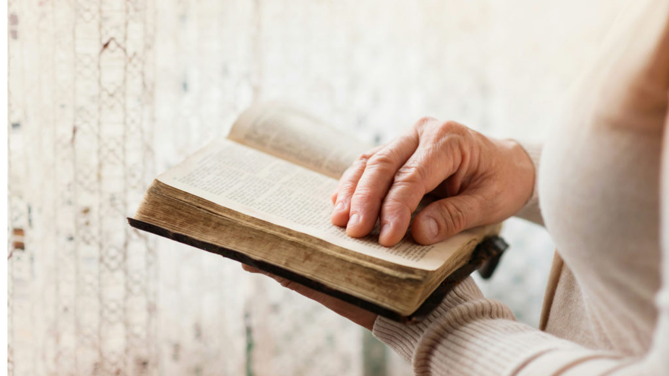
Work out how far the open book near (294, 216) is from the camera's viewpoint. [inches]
15.6in
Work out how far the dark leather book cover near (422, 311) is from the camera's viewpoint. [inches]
13.8in
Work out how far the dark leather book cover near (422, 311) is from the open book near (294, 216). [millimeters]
95mm
